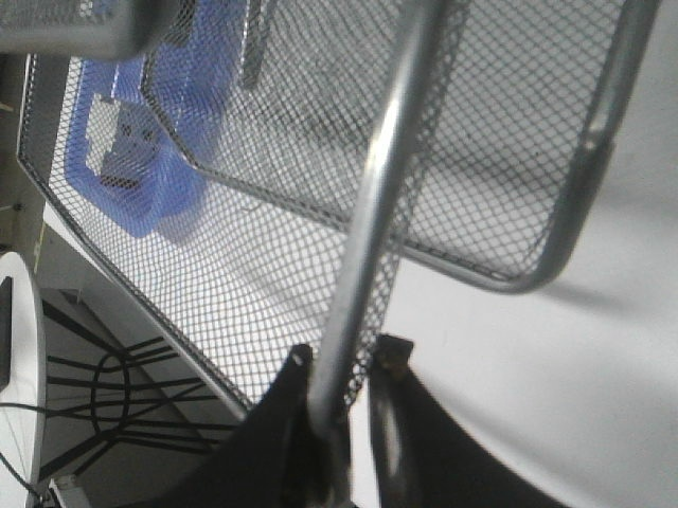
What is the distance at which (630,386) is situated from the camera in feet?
0.538

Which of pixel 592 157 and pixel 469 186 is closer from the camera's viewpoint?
pixel 592 157

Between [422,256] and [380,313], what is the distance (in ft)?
0.307

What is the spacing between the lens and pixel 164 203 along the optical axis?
354 mm

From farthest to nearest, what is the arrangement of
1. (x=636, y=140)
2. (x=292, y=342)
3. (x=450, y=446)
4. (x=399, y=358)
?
(x=292, y=342) > (x=636, y=140) > (x=399, y=358) > (x=450, y=446)

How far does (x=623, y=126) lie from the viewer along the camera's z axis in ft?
0.567

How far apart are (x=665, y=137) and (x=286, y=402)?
0.147 m

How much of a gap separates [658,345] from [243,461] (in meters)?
0.141

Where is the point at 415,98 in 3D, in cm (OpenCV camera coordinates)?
(1.1, -2.0, 7.1)

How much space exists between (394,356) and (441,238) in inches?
4.84

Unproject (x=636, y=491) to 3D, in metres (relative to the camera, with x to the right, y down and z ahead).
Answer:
(0.092, 0.076, 0.160)

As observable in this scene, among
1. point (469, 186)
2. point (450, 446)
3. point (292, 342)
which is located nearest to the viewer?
point (450, 446)

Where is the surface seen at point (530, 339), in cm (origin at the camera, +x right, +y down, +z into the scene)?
(7.0, 3.5, 18.8)

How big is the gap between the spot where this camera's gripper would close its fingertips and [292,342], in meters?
0.170

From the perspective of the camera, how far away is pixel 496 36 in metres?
0.202

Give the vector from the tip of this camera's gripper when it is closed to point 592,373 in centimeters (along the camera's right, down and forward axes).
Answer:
(8.1, 1.1, 5.6)

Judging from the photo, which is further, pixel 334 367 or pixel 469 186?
pixel 469 186

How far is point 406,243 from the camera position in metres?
0.203

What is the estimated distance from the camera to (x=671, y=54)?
16.5cm

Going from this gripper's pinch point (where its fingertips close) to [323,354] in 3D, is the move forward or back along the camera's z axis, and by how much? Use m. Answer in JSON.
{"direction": "back", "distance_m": 0.031}

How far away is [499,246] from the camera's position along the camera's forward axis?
0.201 meters

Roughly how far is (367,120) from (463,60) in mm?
54

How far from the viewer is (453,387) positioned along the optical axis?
209 mm

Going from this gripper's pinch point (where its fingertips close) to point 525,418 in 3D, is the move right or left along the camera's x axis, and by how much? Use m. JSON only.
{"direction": "right", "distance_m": 0.065}

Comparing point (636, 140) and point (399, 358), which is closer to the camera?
point (399, 358)

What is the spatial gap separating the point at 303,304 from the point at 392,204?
0.211 metres

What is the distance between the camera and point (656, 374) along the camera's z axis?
0.523 ft
